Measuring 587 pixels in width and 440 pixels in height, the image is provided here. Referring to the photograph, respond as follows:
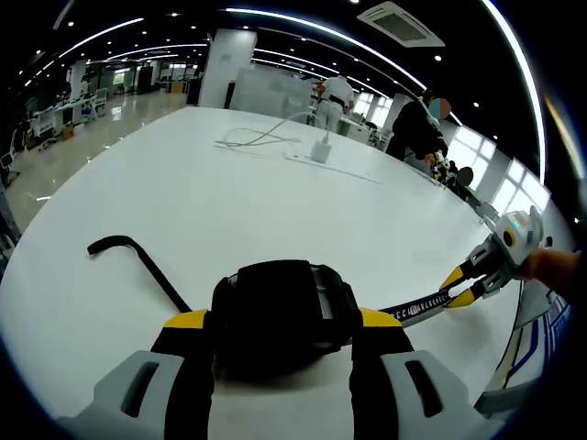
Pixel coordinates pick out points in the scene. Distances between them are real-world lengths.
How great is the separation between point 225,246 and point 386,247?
23.7 centimetres

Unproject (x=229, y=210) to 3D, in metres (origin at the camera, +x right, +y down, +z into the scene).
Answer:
(-0.076, -0.017, 0.243)

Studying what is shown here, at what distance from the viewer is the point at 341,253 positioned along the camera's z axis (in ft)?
0.785

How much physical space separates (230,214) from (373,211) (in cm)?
27.5

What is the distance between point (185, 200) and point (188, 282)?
127 mm

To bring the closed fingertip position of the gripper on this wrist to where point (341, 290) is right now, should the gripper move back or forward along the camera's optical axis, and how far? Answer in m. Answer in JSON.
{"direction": "back", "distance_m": 0.027}

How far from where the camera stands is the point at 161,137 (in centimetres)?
37.9

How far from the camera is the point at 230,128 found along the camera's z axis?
0.542m

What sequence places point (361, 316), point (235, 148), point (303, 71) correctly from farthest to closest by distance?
point (303, 71) > point (235, 148) > point (361, 316)

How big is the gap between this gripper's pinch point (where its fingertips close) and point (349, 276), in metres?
0.118

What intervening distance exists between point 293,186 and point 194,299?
0.255 meters

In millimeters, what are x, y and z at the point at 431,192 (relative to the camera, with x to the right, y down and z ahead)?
(717, -159, 774)

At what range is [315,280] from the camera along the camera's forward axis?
0.087 m

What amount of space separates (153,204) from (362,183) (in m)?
0.456

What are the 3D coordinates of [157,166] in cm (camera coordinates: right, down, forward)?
(-23.4, -10.2, 27.8)

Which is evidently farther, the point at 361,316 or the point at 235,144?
the point at 235,144

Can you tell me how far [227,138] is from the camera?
460 millimetres

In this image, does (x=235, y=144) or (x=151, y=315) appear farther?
(x=235, y=144)

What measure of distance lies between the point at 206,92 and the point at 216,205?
15.164ft

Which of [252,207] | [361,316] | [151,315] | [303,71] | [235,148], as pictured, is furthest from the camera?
[303,71]

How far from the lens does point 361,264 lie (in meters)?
0.234

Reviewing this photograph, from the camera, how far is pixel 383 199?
43.6cm

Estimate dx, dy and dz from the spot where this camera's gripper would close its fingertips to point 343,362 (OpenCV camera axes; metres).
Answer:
(0.043, 0.060, 0.014)

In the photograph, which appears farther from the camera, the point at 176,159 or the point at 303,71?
the point at 303,71

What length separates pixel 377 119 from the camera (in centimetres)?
520.9

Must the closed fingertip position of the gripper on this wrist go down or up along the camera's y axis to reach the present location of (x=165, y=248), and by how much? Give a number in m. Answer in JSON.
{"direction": "up", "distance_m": 0.033}

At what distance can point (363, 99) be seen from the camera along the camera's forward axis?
5249 millimetres
